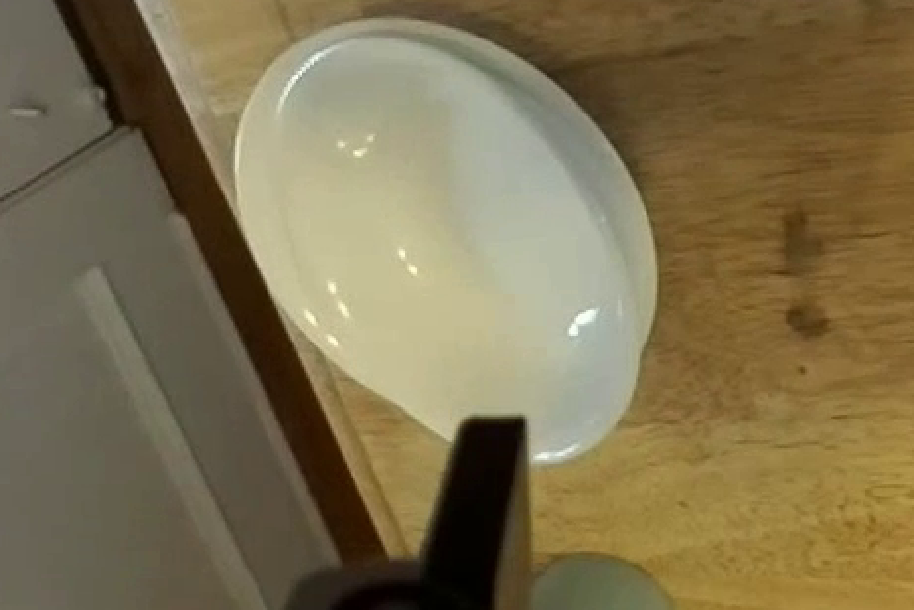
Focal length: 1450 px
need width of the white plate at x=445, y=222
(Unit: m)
0.134 metres.
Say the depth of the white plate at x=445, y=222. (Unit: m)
0.449 metres.
